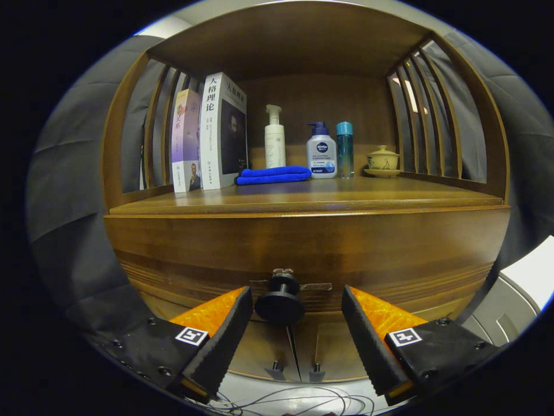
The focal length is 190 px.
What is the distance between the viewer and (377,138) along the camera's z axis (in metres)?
0.423

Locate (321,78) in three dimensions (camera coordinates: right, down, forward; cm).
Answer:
(10.9, -42.9, 41.0)

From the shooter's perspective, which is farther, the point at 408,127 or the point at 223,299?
the point at 408,127

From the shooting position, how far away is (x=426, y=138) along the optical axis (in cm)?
26.6

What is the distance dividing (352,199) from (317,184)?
4.89 inches

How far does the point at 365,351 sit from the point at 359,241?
3.84 inches

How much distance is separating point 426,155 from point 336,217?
1.042ft

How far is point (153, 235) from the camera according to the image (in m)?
0.176

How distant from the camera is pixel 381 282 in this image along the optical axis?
144 mm

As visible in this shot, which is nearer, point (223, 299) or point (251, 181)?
point (223, 299)

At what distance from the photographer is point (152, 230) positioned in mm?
175

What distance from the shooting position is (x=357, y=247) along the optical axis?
14.0 cm

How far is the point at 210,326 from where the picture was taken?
82 mm

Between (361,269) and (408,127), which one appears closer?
(361,269)

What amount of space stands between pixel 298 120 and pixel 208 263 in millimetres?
449

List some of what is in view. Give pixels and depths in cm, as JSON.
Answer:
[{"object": "drawer", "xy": [390, 254], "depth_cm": 13.7}, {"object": "blue pump", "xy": [321, 151], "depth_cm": 35.5}, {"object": "slim teal bottle", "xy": [344, 148], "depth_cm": 36.3}, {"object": "countertop", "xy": [332, 199], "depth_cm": 15.3}, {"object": "folded blue cloth", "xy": [273, 174], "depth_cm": 33.7}, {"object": "wooden cabinet", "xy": [159, 254], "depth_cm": 18.1}]

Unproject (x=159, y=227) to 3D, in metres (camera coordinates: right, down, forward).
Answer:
(-0.125, 0.021, 0.171)

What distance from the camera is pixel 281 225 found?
147mm
